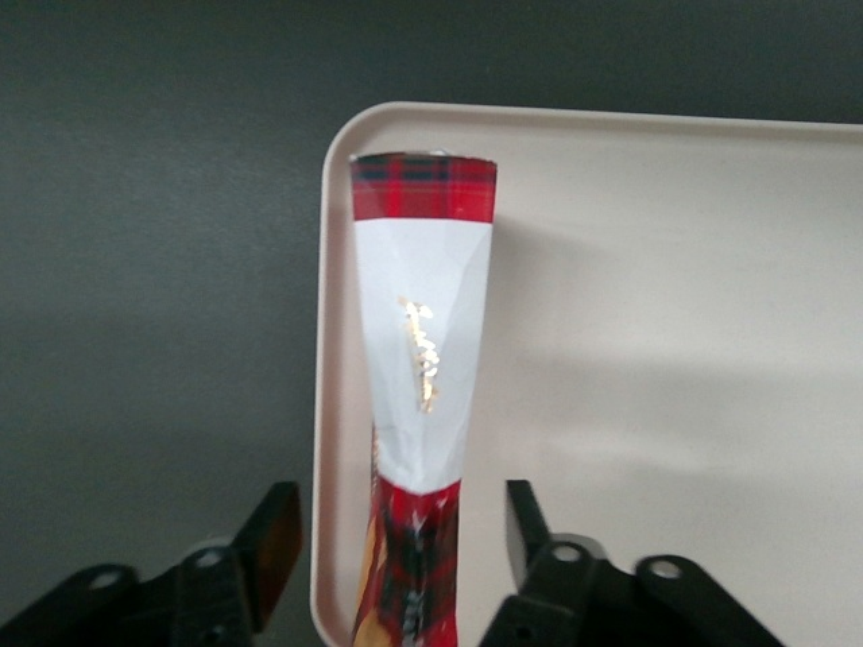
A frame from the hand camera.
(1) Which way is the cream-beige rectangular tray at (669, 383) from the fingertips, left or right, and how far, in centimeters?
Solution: right 12.2 centimeters
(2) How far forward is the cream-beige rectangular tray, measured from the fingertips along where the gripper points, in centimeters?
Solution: 8.4 centimeters
